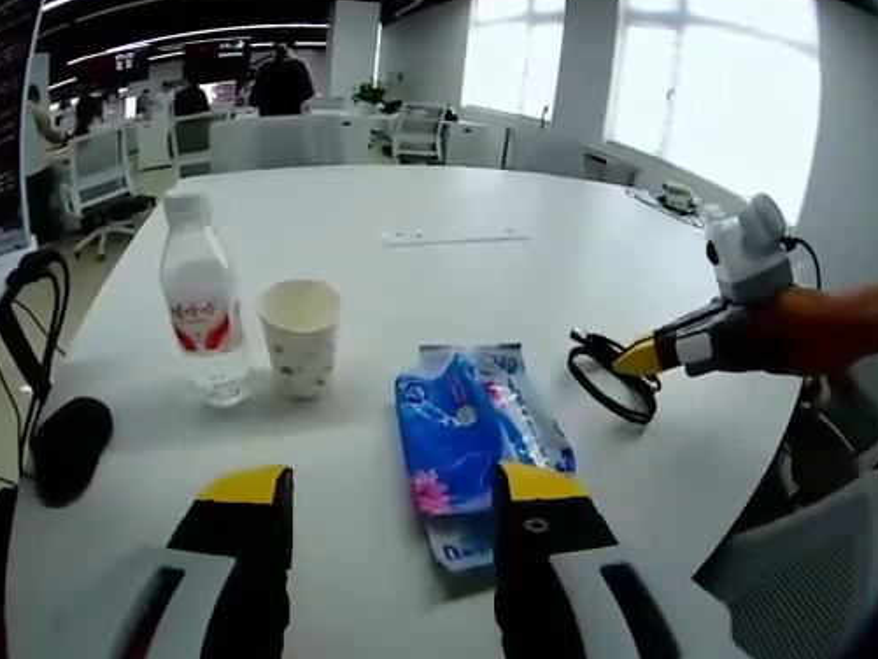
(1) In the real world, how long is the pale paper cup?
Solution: roughly 3.8 inches
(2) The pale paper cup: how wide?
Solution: roughly 2.1 inches
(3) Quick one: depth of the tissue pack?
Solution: roughly 9.4 inches
